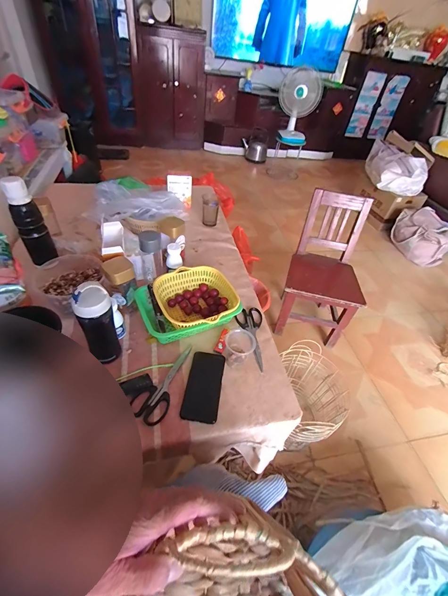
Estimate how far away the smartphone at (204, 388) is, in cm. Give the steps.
Edges: (209, 352), (197, 422)
True size across the line of sight ≈ 15.9 cm
Apparent size = √((209 - 197)² + (422 - 352)²) = 71 px
Focal length ≈ 280 px
Distance = focal length · true size / apparent size = 280 · 15.9 / 71 = 62.7 cm
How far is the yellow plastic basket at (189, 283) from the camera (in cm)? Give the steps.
Edges: (160, 310), (232, 285)
True size across the line of sight ≈ 20.5 cm
Apparent size = √((232 - 160)² + (310 - 285)²) = 76 px
Distance = focal length · true size / apparent size = 280 · 20.5 / 76 = 75.5 cm
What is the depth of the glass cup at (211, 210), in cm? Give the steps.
Edges: (210, 194), (210, 227)
True size across the line of sight ≈ 13.3 cm
Apparent size = 227 - 194 = 33 px
Distance = focal length · true size / apparent size = 280 · 13.3 / 33 = 112.8 cm
